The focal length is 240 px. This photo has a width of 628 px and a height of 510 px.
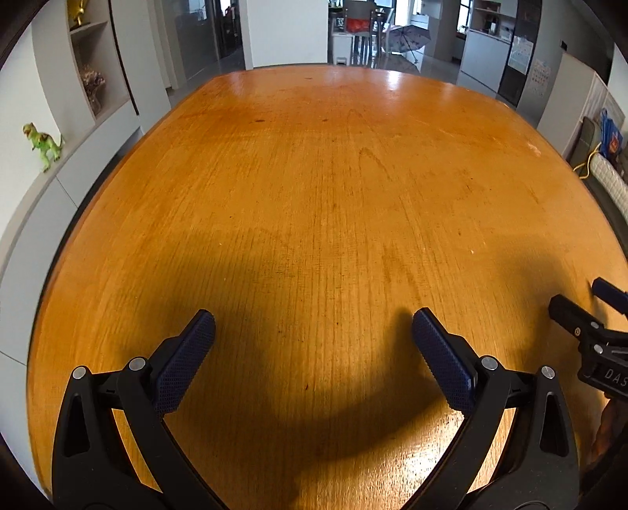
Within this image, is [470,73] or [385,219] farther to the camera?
[470,73]

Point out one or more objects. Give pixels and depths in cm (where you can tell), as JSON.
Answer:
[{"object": "open umbrella", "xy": [406, 37]}, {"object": "long orange wooden table", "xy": [334, 176], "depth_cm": 16.0}, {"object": "green toy dinosaur", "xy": [42, 144]}]

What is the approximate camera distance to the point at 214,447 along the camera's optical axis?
68 mm

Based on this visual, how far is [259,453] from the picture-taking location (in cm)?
6.9

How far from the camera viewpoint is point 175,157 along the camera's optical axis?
18.3 centimetres

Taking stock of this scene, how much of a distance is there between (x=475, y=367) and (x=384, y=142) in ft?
0.61

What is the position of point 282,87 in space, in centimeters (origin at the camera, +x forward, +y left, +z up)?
(28.7, 4.7, 23.5)

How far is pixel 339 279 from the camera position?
11.5 cm

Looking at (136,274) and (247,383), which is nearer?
(247,383)

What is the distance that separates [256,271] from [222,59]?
382.3 cm

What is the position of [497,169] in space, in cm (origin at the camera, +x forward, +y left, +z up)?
(18.4, -18.3, 8.4)

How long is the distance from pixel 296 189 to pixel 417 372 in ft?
0.41

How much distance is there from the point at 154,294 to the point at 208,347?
4.7 cm

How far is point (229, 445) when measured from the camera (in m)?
0.07

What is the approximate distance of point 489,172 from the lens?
0.588 ft

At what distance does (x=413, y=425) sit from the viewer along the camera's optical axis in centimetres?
7.5

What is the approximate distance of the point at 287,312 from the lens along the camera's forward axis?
0.346 ft

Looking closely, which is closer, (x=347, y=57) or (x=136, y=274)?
(x=136, y=274)
